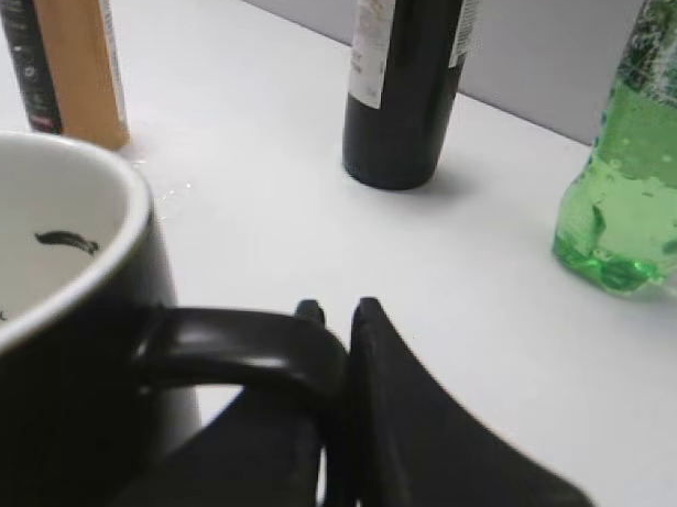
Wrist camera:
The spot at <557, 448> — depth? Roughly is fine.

That's 19 cm.

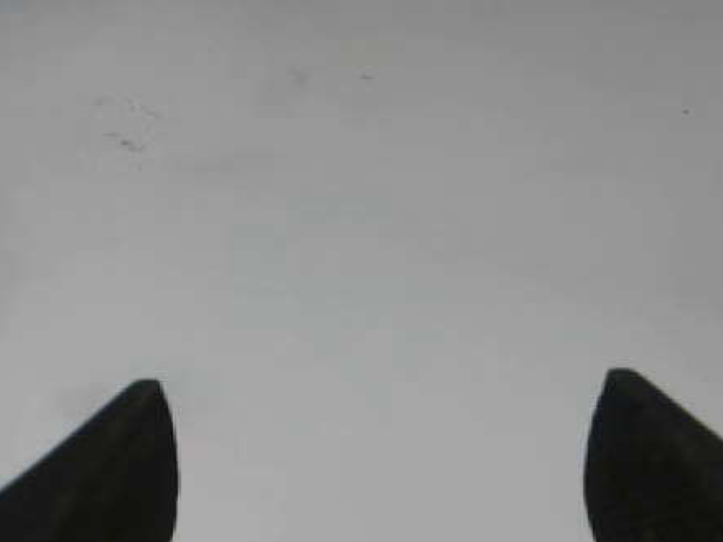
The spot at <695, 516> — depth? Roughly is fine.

That's 9 cm.

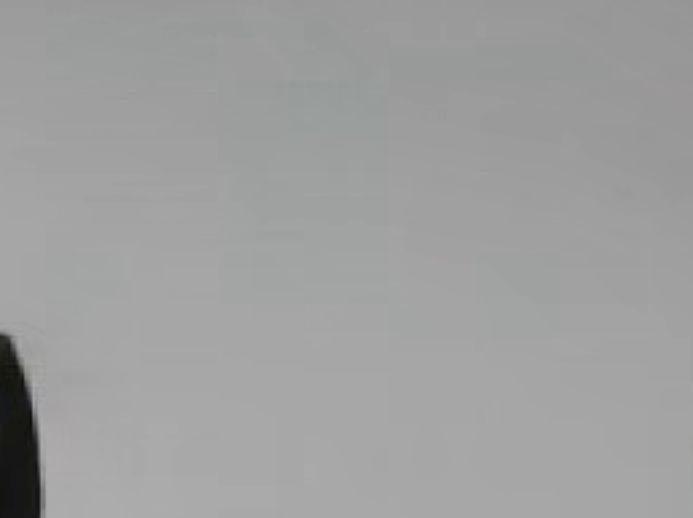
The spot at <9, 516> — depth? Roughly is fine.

That's 11 cm.

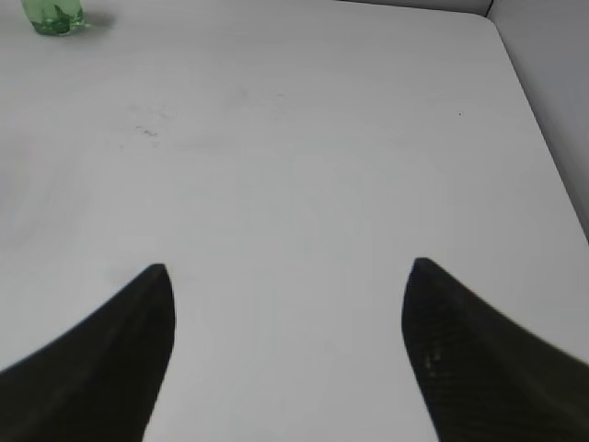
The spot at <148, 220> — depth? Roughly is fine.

That's 37 cm.

